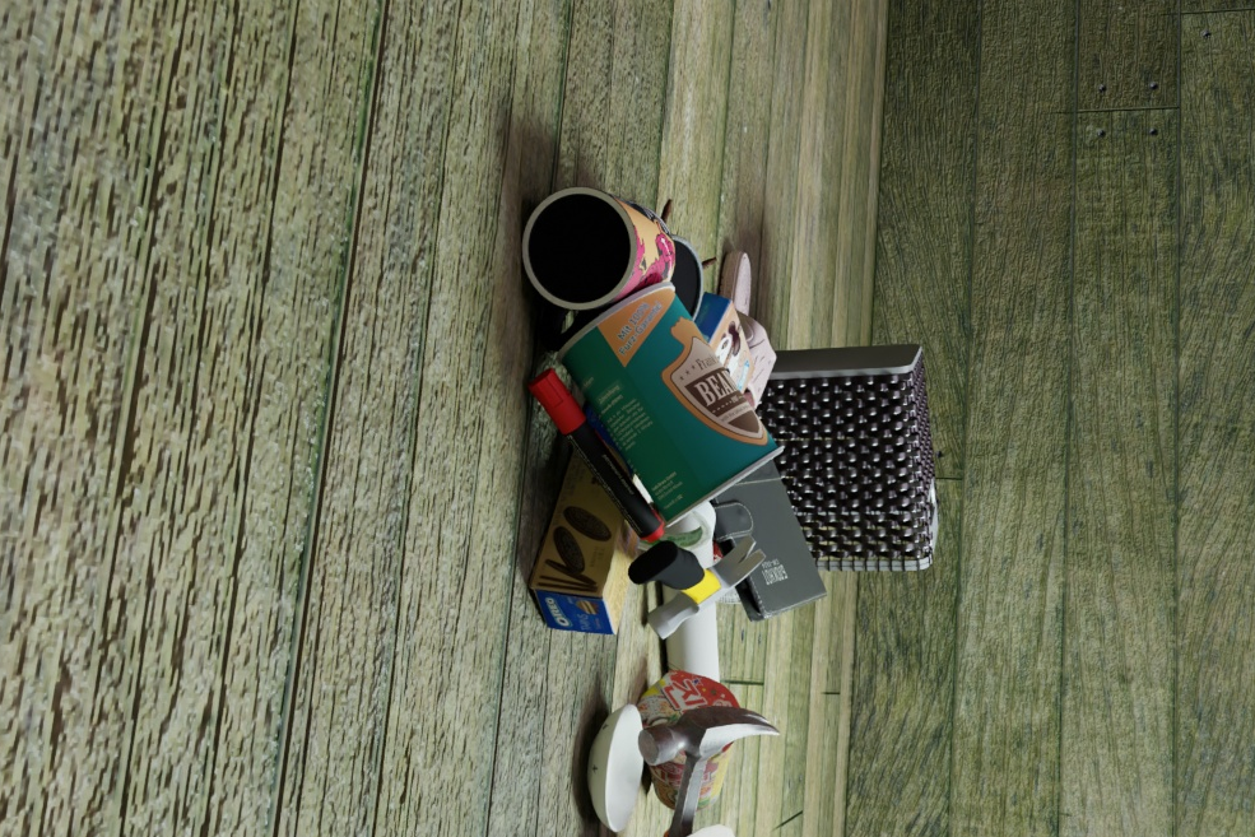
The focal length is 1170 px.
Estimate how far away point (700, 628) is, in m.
1.14
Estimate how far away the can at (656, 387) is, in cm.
83.5
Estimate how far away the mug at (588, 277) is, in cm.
83.1
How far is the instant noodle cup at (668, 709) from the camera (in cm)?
111.8
